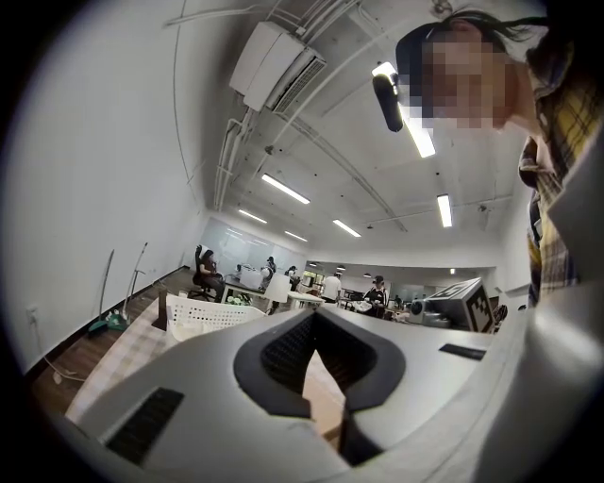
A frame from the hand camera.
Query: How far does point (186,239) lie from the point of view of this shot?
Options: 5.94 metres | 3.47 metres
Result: 3.47 metres
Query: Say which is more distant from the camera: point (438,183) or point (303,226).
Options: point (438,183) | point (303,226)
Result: point (303,226)
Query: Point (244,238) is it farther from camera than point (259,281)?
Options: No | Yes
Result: Yes
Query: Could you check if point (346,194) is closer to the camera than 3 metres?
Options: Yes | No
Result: No
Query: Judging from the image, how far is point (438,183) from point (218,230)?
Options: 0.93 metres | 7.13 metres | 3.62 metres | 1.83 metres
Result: 7.13 metres
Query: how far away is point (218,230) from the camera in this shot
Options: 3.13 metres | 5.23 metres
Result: 5.23 metres
